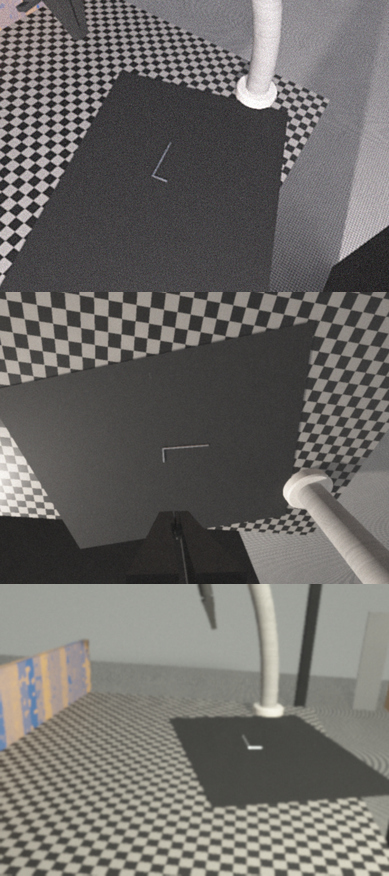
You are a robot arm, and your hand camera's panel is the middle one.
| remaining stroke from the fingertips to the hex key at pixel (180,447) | 0.28 meters |
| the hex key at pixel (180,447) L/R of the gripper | right |
